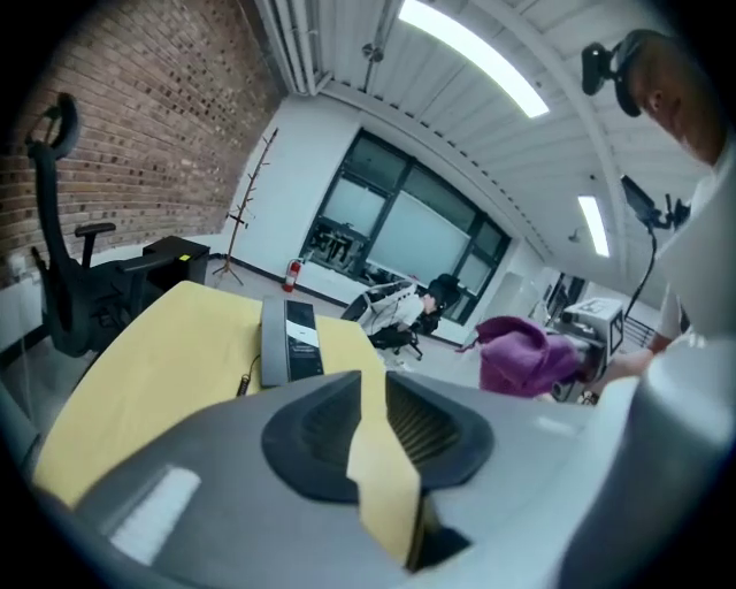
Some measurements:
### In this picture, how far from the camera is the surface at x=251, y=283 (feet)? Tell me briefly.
About 5.8 ft from the camera.

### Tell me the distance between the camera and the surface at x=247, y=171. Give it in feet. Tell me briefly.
Roughly 5.4 ft.

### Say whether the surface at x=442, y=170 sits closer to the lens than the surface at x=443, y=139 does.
Nope.

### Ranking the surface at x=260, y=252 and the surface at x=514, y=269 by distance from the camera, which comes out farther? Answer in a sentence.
The surface at x=514, y=269 is further.

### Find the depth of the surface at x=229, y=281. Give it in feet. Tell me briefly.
Close to 5.1 ft.

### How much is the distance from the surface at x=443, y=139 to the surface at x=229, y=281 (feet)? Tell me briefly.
10.4 ft or so.

